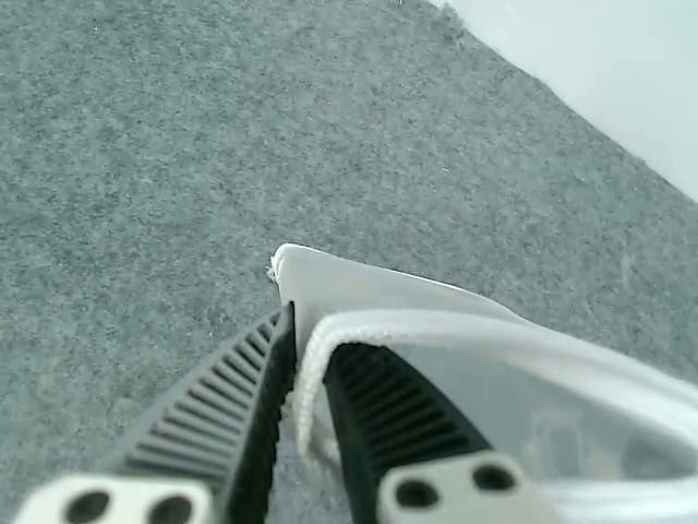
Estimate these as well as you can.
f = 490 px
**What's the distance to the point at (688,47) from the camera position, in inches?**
About 13.8 inches from the camera.

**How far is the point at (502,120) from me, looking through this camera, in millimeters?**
I'd estimate 388 millimeters.

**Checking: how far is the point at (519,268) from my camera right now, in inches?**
About 13.2 inches from the camera.

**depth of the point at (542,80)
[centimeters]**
It's about 42.2 centimeters away.

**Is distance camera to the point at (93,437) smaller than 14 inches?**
Yep.

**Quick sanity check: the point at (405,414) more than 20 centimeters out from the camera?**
Nope.

